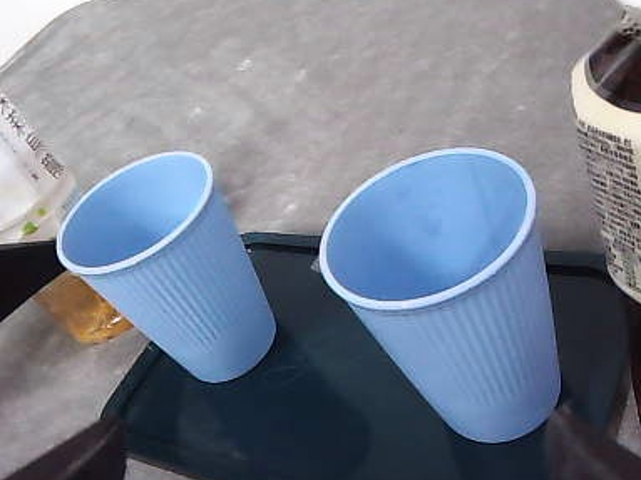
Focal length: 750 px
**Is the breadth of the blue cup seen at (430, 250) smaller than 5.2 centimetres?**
no

